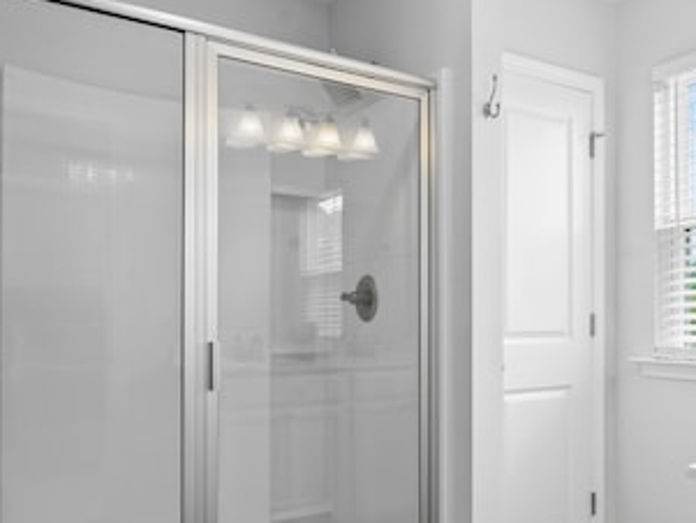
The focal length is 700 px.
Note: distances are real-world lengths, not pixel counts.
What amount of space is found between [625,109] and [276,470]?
217 centimetres

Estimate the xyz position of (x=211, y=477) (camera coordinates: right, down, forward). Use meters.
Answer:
(-0.38, 0.62, 2.00)

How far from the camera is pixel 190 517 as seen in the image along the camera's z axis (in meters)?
1.97

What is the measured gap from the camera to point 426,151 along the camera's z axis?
96.0 inches

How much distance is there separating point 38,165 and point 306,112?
776 mm

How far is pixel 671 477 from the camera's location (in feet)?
8.84

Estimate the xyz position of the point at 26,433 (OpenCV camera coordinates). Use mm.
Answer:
(-927, 516, 2159)

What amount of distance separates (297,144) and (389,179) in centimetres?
34

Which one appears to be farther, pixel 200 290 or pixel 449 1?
pixel 449 1

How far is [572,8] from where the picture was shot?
3.07 meters

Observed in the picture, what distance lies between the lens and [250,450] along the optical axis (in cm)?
216

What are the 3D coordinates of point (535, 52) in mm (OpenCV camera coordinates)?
(804, -876, 2967)

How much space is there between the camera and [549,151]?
2.96 meters

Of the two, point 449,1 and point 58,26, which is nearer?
point 58,26

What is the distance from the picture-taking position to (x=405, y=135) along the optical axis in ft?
7.96

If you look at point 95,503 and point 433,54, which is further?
point 433,54

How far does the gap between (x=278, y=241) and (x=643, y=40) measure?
6.36 ft

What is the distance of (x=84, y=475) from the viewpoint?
2177 mm

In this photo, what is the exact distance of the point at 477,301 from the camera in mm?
2268

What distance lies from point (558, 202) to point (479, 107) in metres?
0.82

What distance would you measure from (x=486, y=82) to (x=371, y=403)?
115 cm
